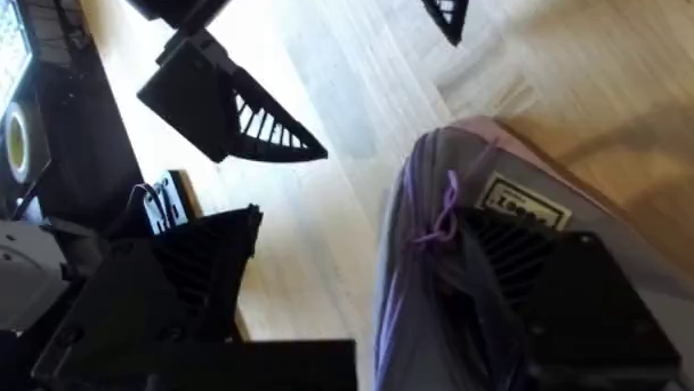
measured depth of pixel x=344, y=69 - 301 millimetres
depth at pixel x=421, y=222 - 198 millimetres
pixel x=344, y=69 to pixel x=321, y=247 dist - 138 millimetres
viewer distance to pixel x=360, y=108 - 296 millimetres
estimated 3D distance, pixel x=360, y=108 to pixel x=291, y=304 - 178 millimetres
